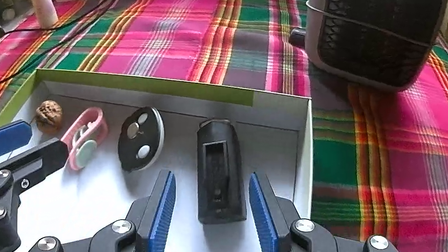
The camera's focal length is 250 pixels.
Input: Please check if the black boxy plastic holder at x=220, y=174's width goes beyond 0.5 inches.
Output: yes
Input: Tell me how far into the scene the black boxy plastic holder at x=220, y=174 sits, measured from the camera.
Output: 5.5 inches
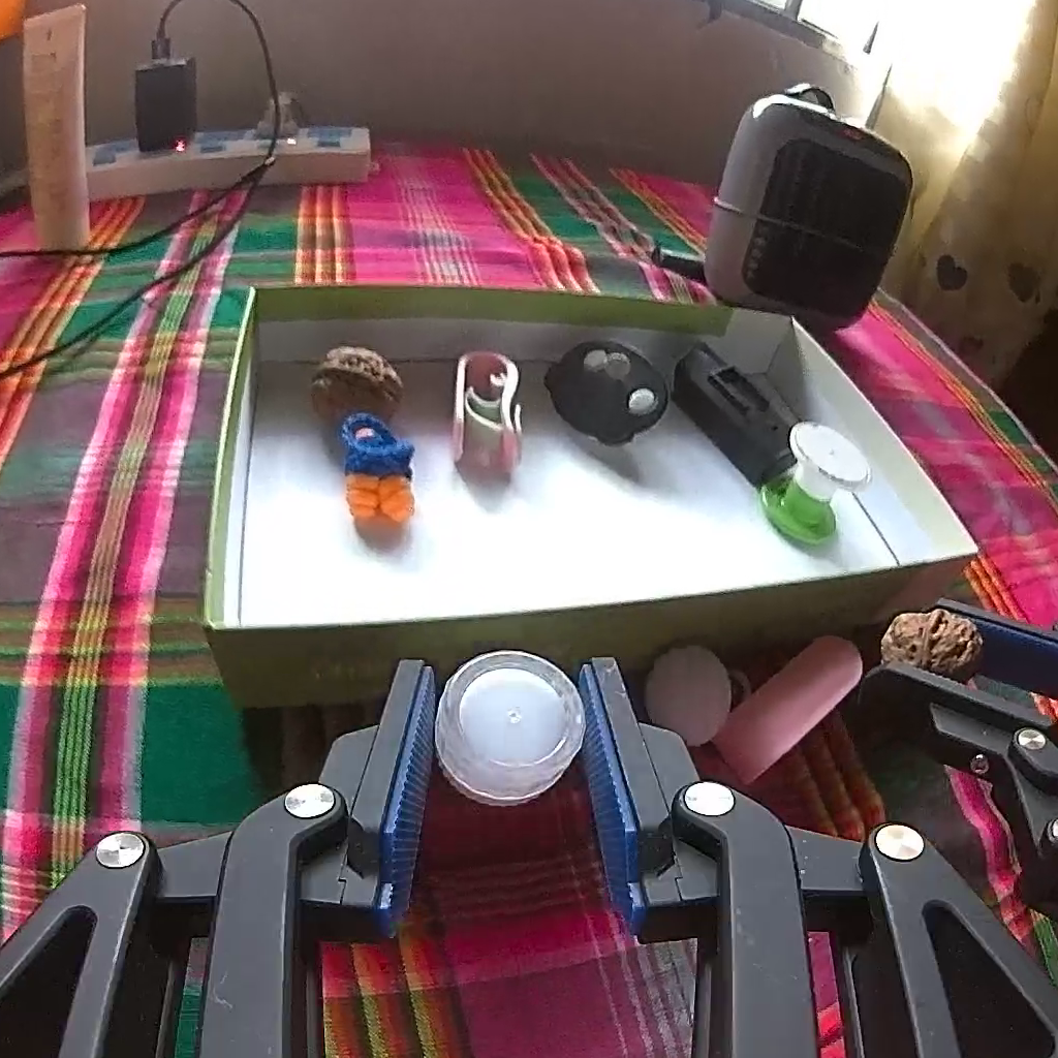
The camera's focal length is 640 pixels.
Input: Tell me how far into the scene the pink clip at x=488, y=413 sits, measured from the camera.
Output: 8.6 inches
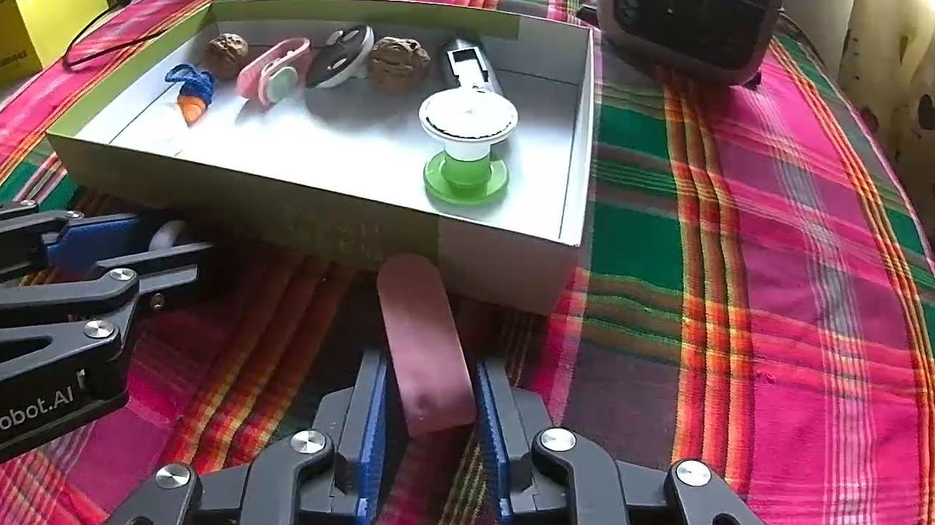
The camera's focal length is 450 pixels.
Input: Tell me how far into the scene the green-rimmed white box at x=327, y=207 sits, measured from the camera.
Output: 5.0 inches
